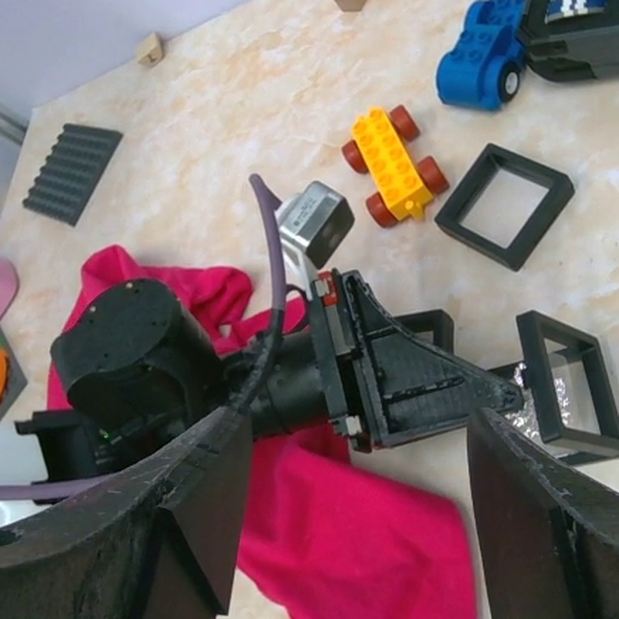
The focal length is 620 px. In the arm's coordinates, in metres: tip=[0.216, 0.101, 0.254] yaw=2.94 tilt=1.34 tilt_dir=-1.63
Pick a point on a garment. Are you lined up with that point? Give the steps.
Garment: at (354, 545)
Spot straight below the gripper: (582, 532)
Error right in the picture ≈ -0.138 m
Error up in the picture ≈ -0.002 m
Picture right, in the arm's axes = (cos(yaw), sin(yaw)) = (cos(2.94), sin(2.94)) = (-0.980, 0.200)
Picture up, in the arm's axes = (-sin(yaw), cos(yaw)) = (-0.200, -0.980)
Move = error right × picture right + error up × picture up = -0.138 × (-0.980, 0.200) + (-0.002) × (-0.200, -0.980) = (0.136, -0.026) m
Goal = tip + move = (0.216, 0.101) + (0.136, -0.026) = (0.352, 0.075) m
Length of the move = √(0.136² + (-0.026)²) = 0.138 m
Lined up (within 0.02 m)? 0.138 ≥ 0.02, so no
